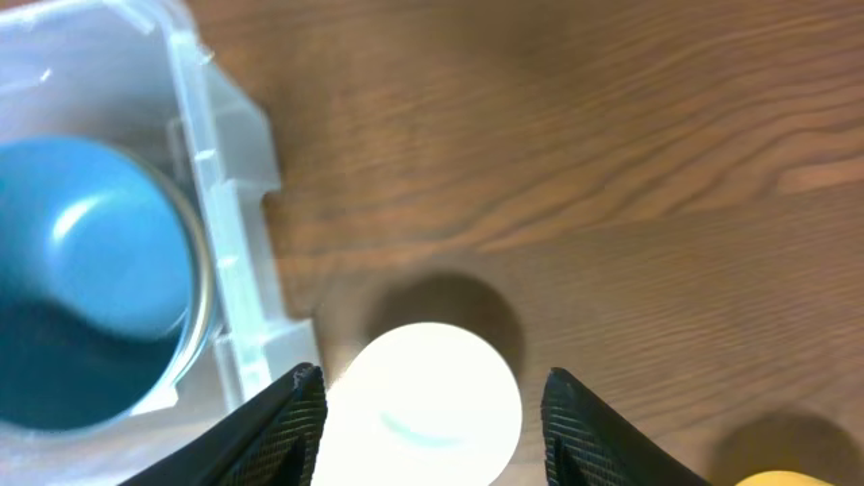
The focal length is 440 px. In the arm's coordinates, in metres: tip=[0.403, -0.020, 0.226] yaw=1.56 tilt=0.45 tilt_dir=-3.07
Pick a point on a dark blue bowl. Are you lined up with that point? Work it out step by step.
Dark blue bowl: at (97, 258)
Where the gripper would land: (441, 295)
Offset right in the picture ≈ -0.238 m
Offset up in the picture ≈ 0.026 m
Picture right, in the arm's axes = (cos(yaw), sin(yaw)) = (cos(1.56), sin(1.56)) = (0.011, 1.000)
Picture up, in the arm's axes = (-sin(yaw), cos(yaw)) = (-1.000, 0.011)
Move = offset right * picture right + offset up * picture up = -0.238 * (0.011, 1.000) + 0.026 * (-1.000, 0.011) = (-0.029, -0.238) m
New position = tip + move = (0.403, -0.020) + (-0.029, -0.238) = (0.374, -0.258) m
Distance to move = sqrt((-0.029)^2 + (-0.238)^2) = 0.240 m
Lined up (within 0.02 m)? 0.240 >= 0.02, so no
